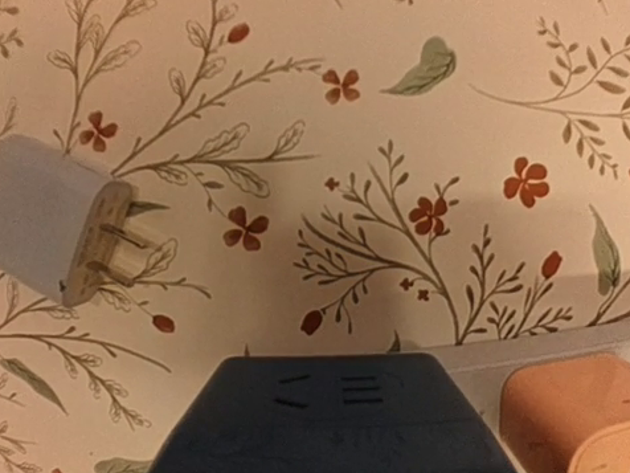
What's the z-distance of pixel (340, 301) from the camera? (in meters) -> 0.141 meters
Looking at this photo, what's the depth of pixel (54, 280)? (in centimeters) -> 11.6 centimeters
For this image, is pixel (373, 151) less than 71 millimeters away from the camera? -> no
